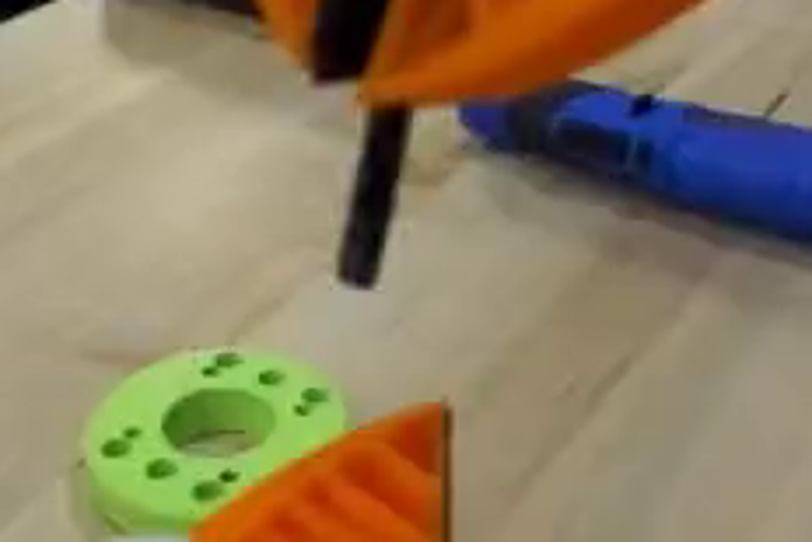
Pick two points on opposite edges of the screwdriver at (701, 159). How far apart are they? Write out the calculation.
Physical size ≈ 4.2 cm
Endpoints: (690, 207), (714, 112)
Apparent size = √((714 − 690)² + (207 − 112)²) = 98 px
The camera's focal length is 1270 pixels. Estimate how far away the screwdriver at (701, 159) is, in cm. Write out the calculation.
Distance = focal length × physical size / apparent size = 1270 × 4.2 / 98 = 54.4 cm
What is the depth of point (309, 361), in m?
0.484
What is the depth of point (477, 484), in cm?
43.2
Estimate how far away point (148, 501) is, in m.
0.393
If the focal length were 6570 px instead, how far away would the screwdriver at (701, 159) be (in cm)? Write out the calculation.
Distance = focal length × physical size / apparent size = 6570 × 4.2 / 98 = 281.6 cm
